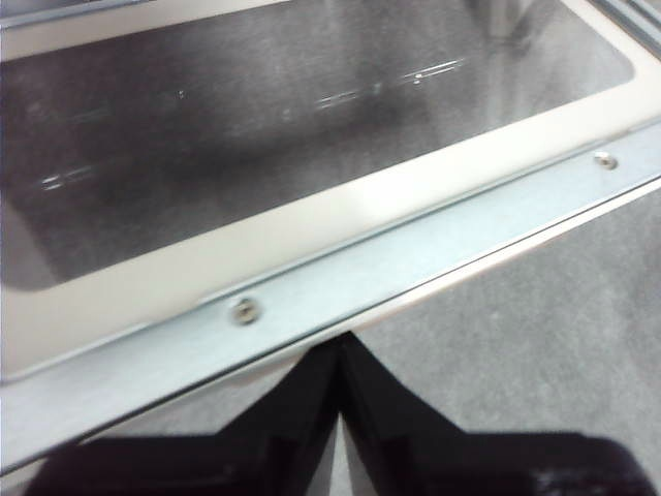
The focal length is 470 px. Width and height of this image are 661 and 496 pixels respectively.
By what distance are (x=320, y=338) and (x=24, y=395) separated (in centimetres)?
6.0

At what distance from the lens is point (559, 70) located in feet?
0.60

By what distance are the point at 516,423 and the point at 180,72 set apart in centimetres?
24.5

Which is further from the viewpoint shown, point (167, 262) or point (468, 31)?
point (468, 31)

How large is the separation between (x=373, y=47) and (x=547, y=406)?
219mm

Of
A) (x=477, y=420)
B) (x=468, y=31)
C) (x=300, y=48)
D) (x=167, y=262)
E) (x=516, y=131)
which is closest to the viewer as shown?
(x=167, y=262)

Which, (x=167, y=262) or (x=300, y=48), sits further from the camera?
(x=300, y=48)

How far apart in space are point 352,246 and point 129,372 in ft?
0.18

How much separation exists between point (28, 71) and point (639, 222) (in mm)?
334

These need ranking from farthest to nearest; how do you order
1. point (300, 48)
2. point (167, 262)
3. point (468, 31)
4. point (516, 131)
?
point (468, 31) > point (300, 48) > point (516, 131) > point (167, 262)

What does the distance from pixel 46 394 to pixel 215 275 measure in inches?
1.74

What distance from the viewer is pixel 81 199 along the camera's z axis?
137mm

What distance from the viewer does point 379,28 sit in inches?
8.10

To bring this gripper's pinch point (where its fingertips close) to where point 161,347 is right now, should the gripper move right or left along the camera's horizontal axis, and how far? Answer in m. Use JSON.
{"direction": "left", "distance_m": 0.038}

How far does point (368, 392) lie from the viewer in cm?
9.3

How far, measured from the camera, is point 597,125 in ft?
0.51

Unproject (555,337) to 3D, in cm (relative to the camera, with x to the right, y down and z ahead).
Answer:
(12.8, 5.2, 27.8)

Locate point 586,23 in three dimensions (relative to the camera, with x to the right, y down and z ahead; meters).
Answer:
(0.111, -0.101, 0.210)

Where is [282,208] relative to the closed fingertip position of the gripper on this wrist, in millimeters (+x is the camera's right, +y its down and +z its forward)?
(-17, -42, 15)

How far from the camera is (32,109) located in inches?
5.87

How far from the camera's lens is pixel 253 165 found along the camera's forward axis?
15.1 centimetres

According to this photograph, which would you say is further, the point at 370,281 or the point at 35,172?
the point at 35,172

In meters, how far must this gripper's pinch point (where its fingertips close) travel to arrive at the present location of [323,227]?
0.04

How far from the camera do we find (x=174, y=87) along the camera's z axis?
0.17 meters

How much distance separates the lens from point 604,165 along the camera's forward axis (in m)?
0.13

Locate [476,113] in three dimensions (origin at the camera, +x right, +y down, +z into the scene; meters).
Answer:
(0.050, -0.049, 0.169)

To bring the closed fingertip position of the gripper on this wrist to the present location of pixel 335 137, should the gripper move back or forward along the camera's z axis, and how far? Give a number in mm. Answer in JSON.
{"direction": "forward", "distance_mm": 39}
